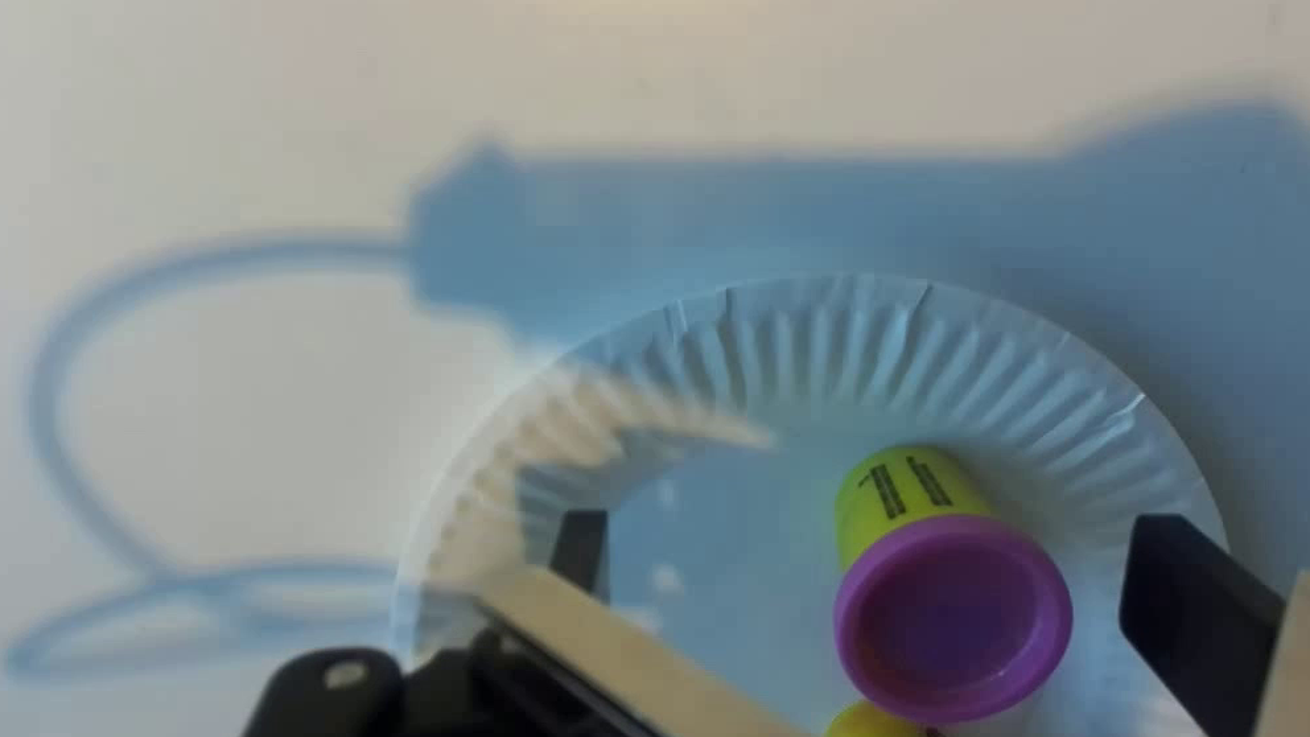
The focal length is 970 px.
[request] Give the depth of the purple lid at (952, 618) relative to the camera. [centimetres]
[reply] roughly 21.2 cm
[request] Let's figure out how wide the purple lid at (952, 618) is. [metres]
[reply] roughly 0.050 m
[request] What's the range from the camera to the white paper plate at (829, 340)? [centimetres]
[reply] roughly 22.8 cm
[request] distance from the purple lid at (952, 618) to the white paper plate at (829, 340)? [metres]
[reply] roughly 0.069 m
